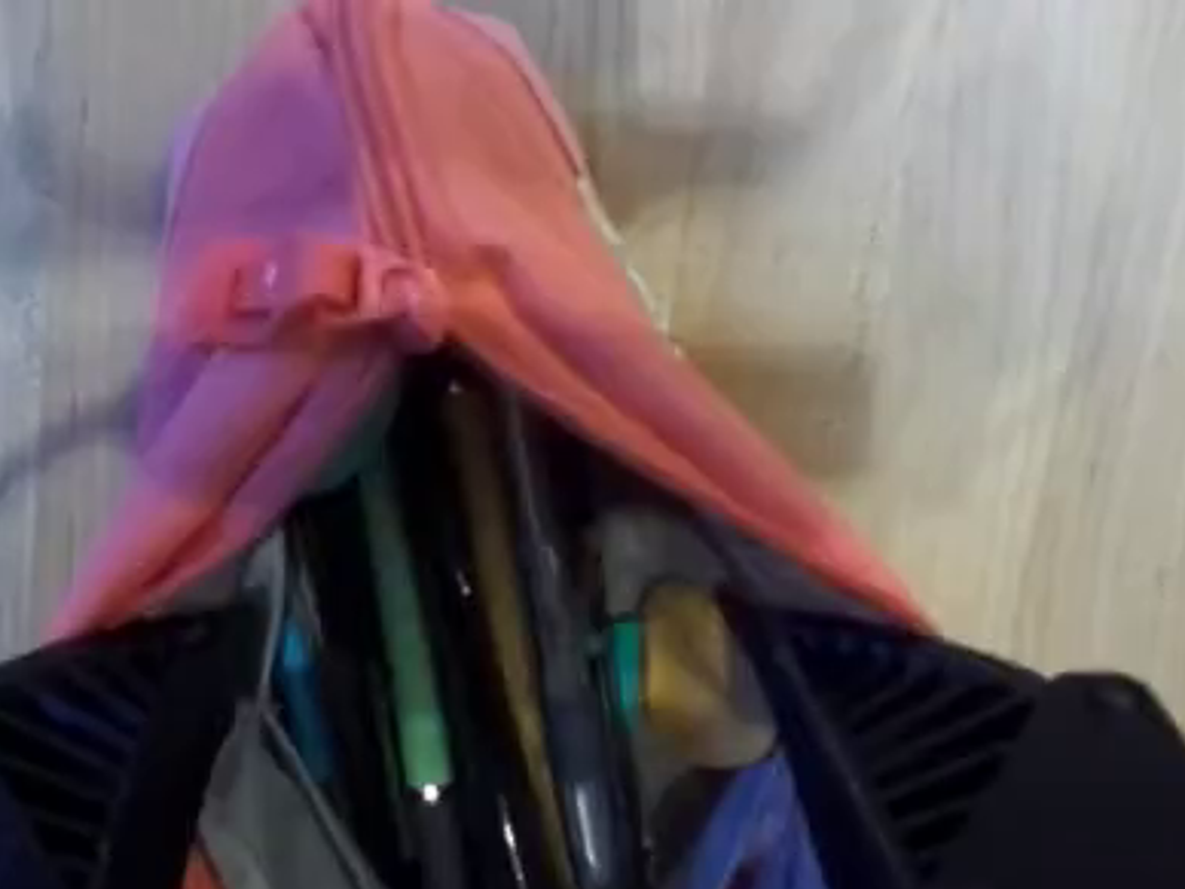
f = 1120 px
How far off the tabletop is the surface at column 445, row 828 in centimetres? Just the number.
4.0
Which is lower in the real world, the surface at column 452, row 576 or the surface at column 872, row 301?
surface at column 872, row 301
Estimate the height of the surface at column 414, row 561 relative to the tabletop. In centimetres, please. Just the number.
3.7
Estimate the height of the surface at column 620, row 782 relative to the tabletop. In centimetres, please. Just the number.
4.4
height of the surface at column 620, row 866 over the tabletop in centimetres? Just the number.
4.7
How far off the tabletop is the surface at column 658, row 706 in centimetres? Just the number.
4.2
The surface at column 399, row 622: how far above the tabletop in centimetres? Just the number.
3.8
